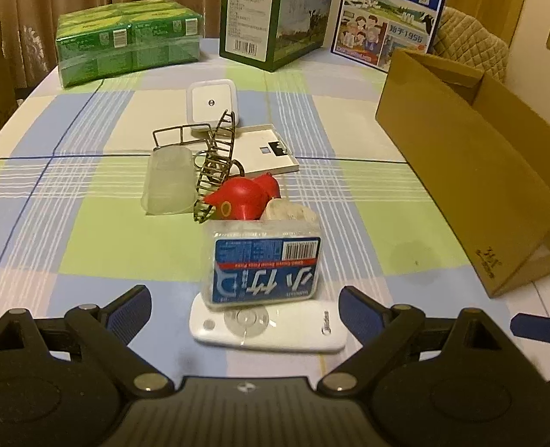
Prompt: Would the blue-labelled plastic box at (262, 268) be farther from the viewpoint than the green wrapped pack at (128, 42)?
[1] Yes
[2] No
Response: [2]

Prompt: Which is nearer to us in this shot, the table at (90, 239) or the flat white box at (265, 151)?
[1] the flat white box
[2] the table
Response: [2]

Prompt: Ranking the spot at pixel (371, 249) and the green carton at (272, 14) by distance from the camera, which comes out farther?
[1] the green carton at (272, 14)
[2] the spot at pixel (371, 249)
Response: [1]

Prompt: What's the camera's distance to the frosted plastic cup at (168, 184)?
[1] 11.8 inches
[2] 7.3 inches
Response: [1]

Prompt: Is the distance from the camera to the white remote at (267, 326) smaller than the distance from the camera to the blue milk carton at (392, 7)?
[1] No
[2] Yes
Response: [2]

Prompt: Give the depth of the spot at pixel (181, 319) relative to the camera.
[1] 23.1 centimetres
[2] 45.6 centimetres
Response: [1]

